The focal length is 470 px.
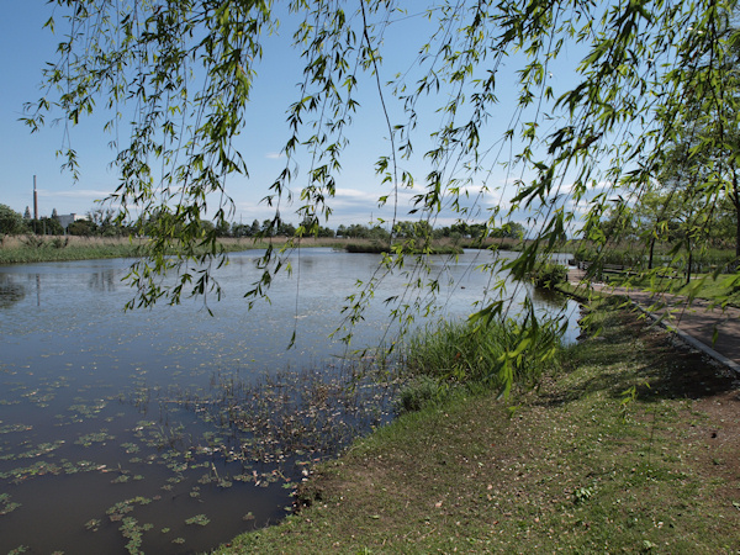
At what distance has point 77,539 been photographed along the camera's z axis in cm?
490

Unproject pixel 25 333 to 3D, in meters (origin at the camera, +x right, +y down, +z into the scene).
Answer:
(-9.55, 1.56, 13.06)

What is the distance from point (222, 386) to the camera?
355 inches

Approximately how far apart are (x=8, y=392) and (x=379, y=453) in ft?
24.1

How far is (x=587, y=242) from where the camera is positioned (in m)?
3.17

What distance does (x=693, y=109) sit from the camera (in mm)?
3281

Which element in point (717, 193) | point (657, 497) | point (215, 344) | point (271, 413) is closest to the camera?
point (717, 193)

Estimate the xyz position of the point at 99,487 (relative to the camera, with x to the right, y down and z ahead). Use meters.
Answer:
(-3.33, 2.58, 5.79)

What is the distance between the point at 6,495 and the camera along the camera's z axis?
18.4 ft

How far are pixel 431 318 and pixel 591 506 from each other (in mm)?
10886

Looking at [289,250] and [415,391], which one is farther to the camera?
[415,391]

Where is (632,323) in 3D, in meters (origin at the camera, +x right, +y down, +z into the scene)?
(6.70, 1.18, 12.05)

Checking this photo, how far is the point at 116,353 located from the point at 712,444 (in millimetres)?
11633

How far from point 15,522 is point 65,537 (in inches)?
28.2

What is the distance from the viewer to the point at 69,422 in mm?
7551

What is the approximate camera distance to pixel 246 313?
640 inches

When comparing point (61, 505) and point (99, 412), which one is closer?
point (61, 505)

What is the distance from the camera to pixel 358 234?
7100 centimetres

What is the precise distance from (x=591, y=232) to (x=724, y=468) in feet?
10.3

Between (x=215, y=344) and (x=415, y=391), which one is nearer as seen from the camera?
(x=415, y=391)

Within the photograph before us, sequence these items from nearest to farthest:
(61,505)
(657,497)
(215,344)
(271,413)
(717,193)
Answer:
1. (717,193)
2. (657,497)
3. (61,505)
4. (271,413)
5. (215,344)

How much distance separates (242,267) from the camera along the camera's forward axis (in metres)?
39.2

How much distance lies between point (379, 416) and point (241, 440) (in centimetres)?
222
